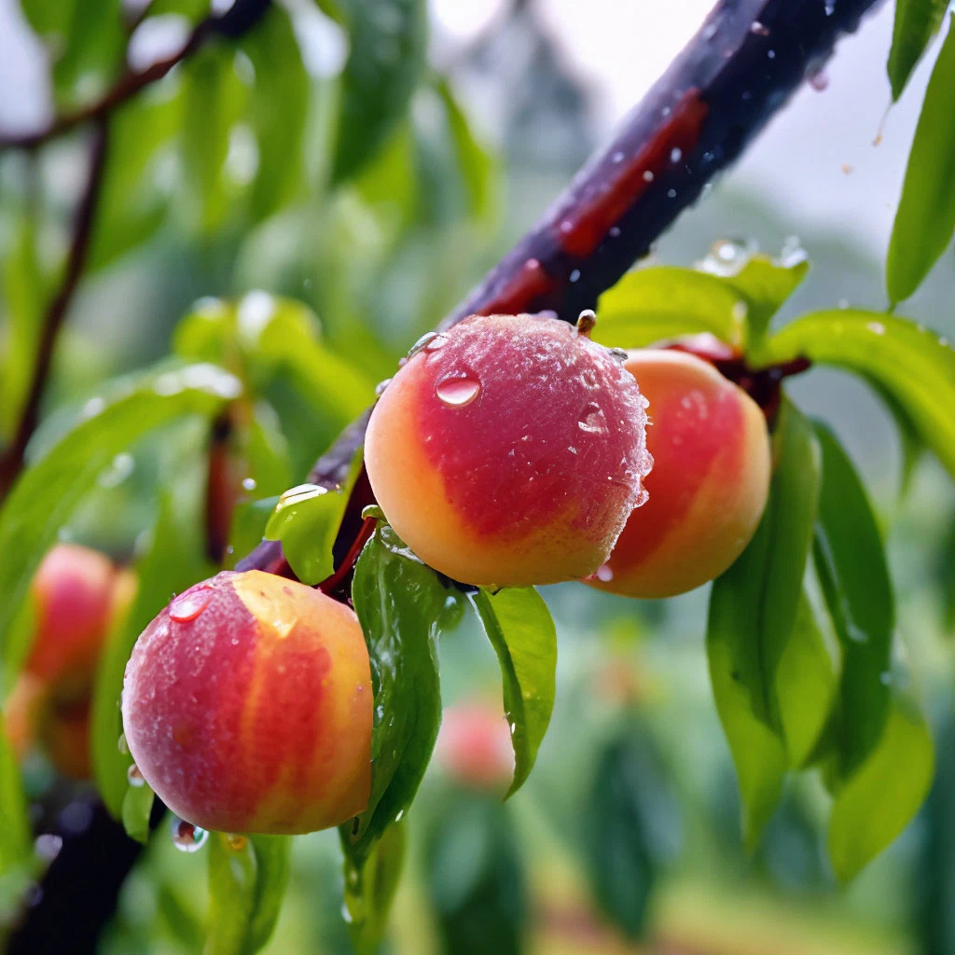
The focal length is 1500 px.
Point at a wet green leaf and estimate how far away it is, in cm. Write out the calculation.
Position in the image: (395, 679)
Edge pixels: (361, 865), (393, 530)
Size in pixels = sqrt((393 - 361)**2 + (865 - 530)**2) = 337 px
Actual size ~ 7.6 cm
Distance = focal length * actual size / size in pixels = 1500 * 7.6 / 337 = 33.8 cm
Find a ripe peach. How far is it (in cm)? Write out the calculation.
Position in the image: (508, 450)
Edge pixels: (366, 466), (643, 435)
Size in pixels = sqrt((643 - 366)**2 + (466 - 435)**2) = 279 px
Actual size ~ 5.9 cm
Distance = focal length * actual size / size in pixels = 1500 * 5.9 / 279 = 31.7 cm
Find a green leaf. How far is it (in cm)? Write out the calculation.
Position in the image: (771, 634)
Edge pixels: (753, 844), (787, 401)
Size in pixels = sqrt((787 - 753)**2 + (844 - 401)**2) = 444 px
Actual size ~ 12.5 cm
Distance = focal length * actual size / size in pixels = 1500 * 12.5 / 444 = 42.2 cm
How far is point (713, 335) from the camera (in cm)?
44.3
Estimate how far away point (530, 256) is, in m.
0.387
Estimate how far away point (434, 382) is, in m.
0.322
